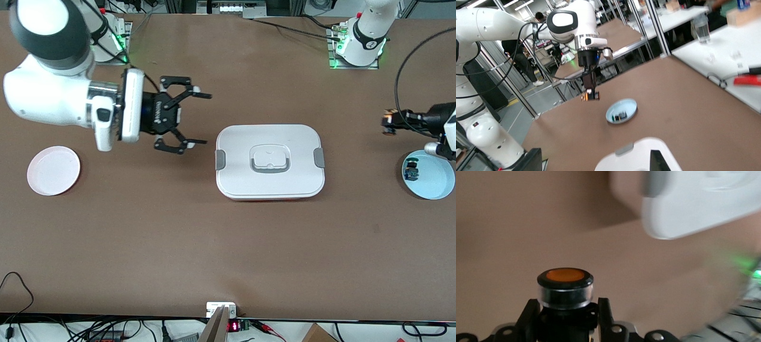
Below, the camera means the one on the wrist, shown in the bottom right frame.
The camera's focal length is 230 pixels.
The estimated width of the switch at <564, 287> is 3.0 centimeters.
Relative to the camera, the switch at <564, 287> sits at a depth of 12.6 centimeters.
